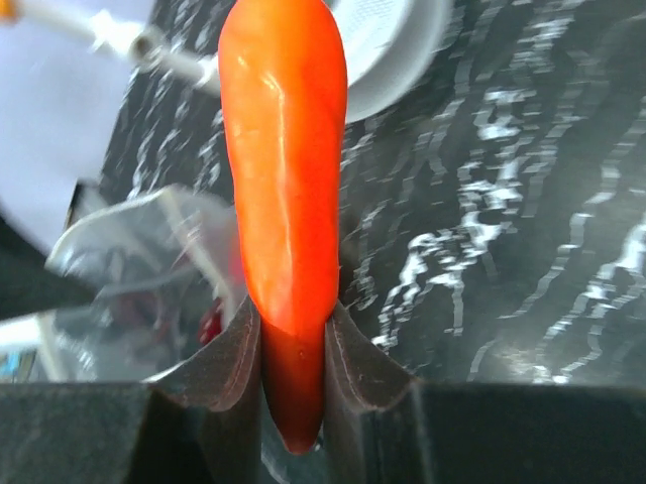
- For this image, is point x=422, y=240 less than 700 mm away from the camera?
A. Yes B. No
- A. Yes
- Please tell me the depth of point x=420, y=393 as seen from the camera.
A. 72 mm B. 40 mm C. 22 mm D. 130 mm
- B. 40 mm
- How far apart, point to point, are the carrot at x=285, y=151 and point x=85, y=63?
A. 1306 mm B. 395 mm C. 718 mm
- C. 718 mm
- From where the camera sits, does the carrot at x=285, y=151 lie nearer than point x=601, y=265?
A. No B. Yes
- B. Yes
